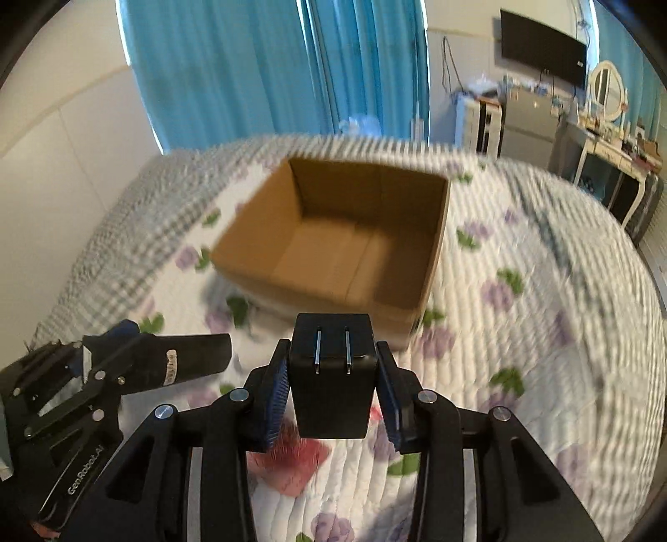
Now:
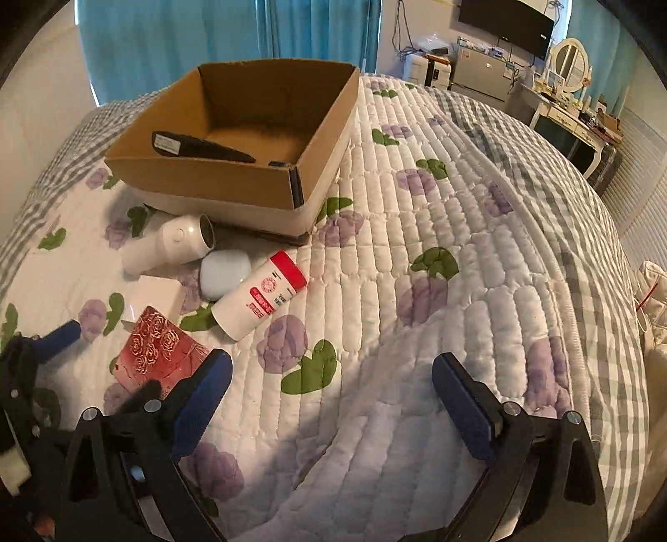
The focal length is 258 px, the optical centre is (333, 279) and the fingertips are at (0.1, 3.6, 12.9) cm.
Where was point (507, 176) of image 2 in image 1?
[570, 284]
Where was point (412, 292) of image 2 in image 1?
[489, 403]
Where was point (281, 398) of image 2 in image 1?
[386, 480]
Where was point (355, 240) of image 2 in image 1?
[448, 355]
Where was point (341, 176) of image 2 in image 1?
[434, 286]
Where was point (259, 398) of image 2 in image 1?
[369, 479]
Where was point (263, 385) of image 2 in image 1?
[372, 470]
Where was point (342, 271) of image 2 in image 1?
[437, 381]
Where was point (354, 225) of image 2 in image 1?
[448, 341]
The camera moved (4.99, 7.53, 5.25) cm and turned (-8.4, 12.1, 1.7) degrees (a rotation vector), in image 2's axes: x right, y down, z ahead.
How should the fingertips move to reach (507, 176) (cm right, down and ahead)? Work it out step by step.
Same point in image 1: (570, 284)
Lens distortion: too large to triangulate
Depth ≈ 21.2 cm
Right of the camera ≈ 18.6 cm
Down from the camera ≈ -11.0 cm
Offset = (right, down, depth) − fingertips = (18.6, -11.0, 21.2) − (0.1, 3.6, 12.9) = (18.5, -14.6, 8.3) cm
If I closed now, would that point be between the fingertips? no
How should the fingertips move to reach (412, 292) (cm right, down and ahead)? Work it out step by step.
Same point in image 1: (489, 403)
Lens distortion: too large to triangulate
Depth ≈ 18.6 cm
Right of the camera ≈ 6.0 cm
Down from the camera ≈ 1.0 cm
Offset = (right, down, depth) − fingertips = (6.0, 1.0, 18.6) − (0.1, 3.6, 12.9) = (5.9, -2.6, 5.7) cm
If I closed now, would that point be between the fingertips? no
